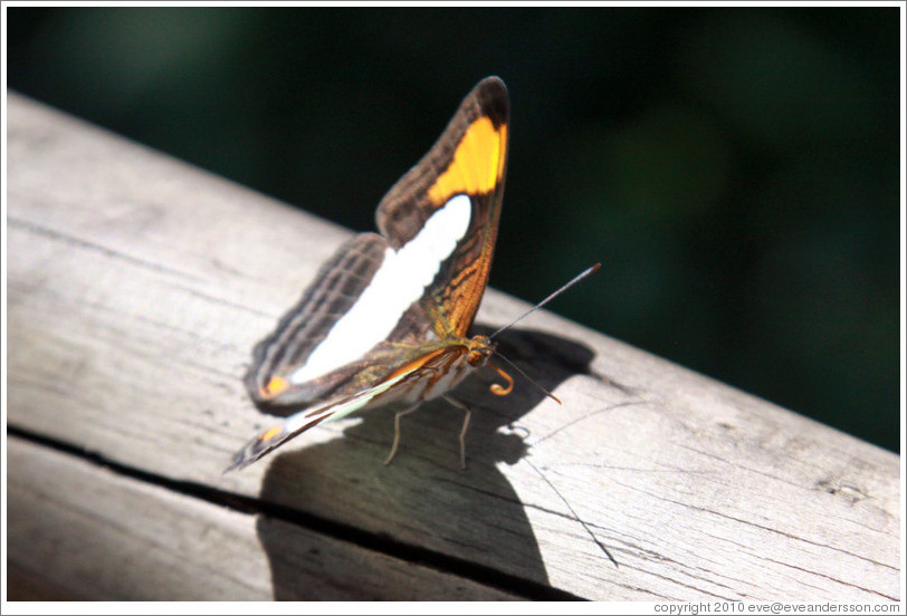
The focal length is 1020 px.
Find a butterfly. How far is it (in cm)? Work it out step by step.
Location: (395, 291)
Endpoints: (231, 469), (506, 90)
Apparent size = √((506 − 231)² + (469 − 90)²) = 468 px
Real size ≈ 4.8 cm
Distance from the camera = focal length × real size ÷ apparent size = 1020 × 4.8 ÷ 468 = 10.5 cm
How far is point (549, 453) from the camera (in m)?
0.090
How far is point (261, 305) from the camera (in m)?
0.104
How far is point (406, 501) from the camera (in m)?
0.089
